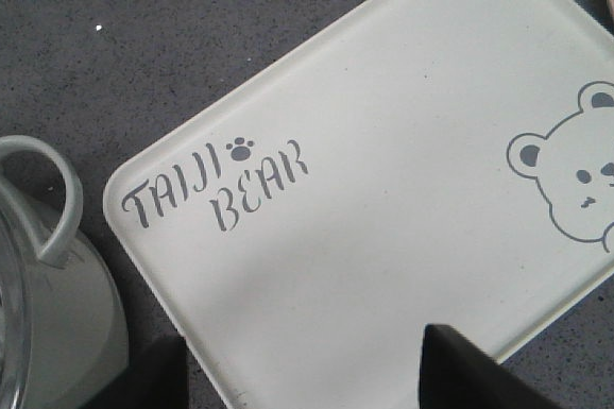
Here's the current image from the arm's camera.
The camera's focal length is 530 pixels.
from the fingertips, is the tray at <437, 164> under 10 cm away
nope
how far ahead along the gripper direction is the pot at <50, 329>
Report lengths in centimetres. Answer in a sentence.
For the fingertips to be even with the pot at <50, 329>, the arm must advance 11.6 cm.
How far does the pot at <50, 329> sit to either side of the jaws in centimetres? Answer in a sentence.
The lateral move that lines the hand up with the pot at <50, 329> is 11.7 cm to the left.
